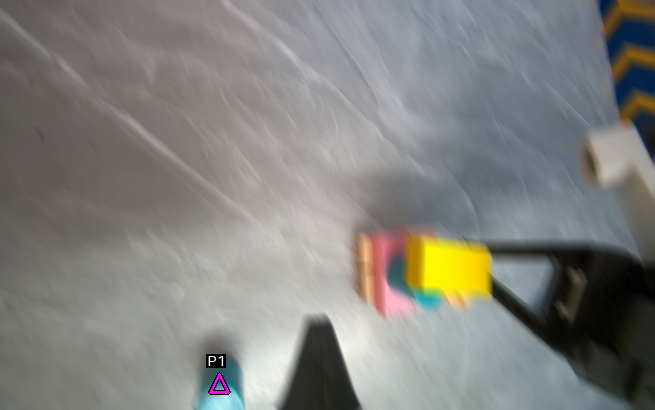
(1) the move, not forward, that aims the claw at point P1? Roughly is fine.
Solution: Left 62 millimeters; down 75 millimeters
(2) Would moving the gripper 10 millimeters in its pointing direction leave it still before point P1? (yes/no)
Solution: Yes
